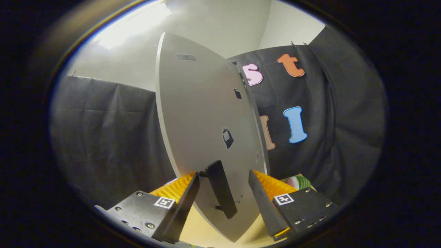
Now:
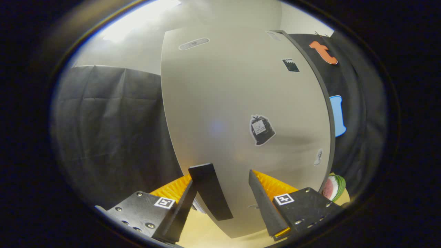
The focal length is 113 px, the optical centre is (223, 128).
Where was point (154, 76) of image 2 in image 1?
[142, 91]
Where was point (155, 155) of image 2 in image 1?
[144, 159]
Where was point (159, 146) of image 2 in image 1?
[147, 152]
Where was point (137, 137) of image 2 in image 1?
[129, 144]
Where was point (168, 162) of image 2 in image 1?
[154, 165]
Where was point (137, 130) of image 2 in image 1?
[130, 138]
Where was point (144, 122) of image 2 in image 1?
[135, 132]
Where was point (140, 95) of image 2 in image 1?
[131, 109]
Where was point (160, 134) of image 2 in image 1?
[147, 142]
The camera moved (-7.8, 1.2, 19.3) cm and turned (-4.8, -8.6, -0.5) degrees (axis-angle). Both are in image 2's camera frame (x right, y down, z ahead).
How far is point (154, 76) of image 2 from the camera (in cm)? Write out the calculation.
Same point in image 1: (142, 91)
Lens distortion: too large to triangulate
Depth ≈ 72.9 cm
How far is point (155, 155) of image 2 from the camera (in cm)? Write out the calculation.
Same point in image 1: (144, 159)
Lens distortion: too large to triangulate
Depth ≈ 65.5 cm
